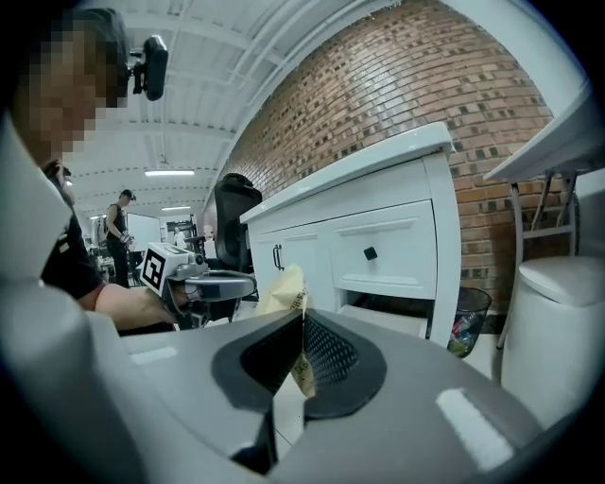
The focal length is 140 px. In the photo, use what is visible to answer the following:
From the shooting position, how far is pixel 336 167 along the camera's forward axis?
34.3 cm

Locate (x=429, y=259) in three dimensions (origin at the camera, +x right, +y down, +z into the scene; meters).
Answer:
(0.272, 0.041, 0.247)

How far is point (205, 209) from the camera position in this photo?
4187mm

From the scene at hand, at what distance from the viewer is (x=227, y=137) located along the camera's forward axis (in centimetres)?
215.3

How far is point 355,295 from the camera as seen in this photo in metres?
0.522

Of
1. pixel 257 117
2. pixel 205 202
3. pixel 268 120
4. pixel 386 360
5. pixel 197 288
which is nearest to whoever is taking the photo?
pixel 386 360

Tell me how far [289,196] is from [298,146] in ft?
2.775

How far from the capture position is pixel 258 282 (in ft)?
3.045

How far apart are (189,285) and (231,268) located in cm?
95.6

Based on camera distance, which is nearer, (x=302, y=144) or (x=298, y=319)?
(x=298, y=319)

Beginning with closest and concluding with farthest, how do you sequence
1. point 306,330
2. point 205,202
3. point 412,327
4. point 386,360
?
point 386,360, point 306,330, point 412,327, point 205,202

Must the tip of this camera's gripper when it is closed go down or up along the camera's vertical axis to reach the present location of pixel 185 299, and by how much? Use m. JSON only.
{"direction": "down", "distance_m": 0.038}

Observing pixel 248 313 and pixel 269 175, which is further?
pixel 269 175

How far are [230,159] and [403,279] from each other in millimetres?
3190

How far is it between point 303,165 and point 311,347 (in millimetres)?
1179

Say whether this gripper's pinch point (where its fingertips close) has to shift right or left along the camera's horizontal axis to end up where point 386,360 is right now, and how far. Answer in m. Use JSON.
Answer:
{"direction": "right", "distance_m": 0.041}

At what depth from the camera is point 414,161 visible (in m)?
0.236

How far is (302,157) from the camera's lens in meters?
1.055

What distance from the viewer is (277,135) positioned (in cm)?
124.7

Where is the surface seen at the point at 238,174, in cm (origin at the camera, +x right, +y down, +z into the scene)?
(-53.1, -54.5, 105.2)

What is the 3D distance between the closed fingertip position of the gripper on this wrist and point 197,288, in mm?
167

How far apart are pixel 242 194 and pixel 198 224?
4.225 m

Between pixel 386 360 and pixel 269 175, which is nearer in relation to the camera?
pixel 386 360

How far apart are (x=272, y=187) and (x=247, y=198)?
15.99 inches

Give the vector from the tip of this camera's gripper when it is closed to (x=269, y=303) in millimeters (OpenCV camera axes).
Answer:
(-21, -1, 4)

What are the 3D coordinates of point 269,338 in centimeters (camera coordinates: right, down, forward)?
(-1.8, 5.3, 6.7)

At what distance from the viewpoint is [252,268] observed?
108.2 centimetres
